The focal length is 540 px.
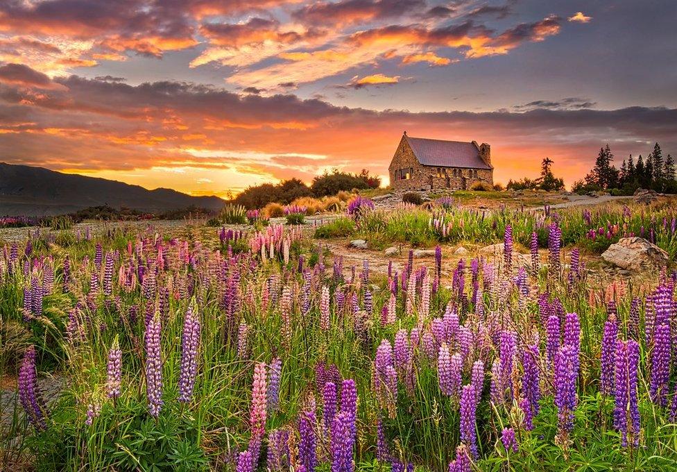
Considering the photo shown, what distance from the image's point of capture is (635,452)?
2.66 metres

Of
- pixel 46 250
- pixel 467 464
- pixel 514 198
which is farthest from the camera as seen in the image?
pixel 514 198

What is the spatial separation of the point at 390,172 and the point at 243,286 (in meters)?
71.2

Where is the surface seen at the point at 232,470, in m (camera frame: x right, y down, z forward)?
(-0.60, 1.34, 3.04)

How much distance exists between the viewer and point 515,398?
8.78 feet

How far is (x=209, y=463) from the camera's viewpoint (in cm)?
315

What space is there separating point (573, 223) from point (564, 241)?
927 millimetres

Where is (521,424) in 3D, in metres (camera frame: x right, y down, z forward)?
(0.95, 0.97, 2.77)

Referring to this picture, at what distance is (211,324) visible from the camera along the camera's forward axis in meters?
5.38

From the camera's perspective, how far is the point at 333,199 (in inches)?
1342

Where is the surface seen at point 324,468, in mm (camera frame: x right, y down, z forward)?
(-72, 1240, 2852)

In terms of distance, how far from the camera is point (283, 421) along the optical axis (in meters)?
3.87

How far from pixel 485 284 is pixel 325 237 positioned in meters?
10.9

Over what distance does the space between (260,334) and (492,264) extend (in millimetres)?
3769

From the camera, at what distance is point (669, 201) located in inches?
1115

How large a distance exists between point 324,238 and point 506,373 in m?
14.3

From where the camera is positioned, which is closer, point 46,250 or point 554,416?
point 554,416

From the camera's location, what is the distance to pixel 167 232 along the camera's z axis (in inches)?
568

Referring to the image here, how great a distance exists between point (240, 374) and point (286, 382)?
39 cm

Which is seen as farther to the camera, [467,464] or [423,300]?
[423,300]

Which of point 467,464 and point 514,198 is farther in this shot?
point 514,198

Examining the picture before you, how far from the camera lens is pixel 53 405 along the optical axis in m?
3.91

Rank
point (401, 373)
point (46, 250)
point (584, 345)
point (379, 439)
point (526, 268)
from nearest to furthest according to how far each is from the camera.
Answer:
point (379, 439), point (401, 373), point (584, 345), point (526, 268), point (46, 250)
